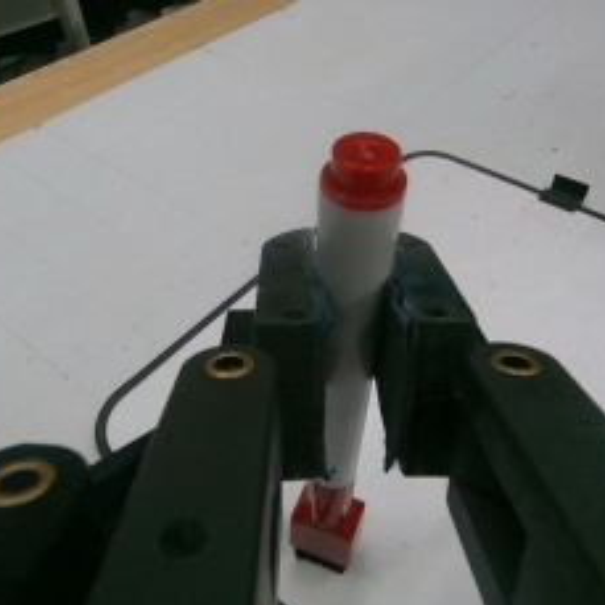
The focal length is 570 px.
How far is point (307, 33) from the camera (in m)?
0.38
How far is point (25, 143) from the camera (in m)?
0.29
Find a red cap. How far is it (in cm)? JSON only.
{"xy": [363, 178], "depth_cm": 8.0}
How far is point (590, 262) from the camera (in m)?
0.23
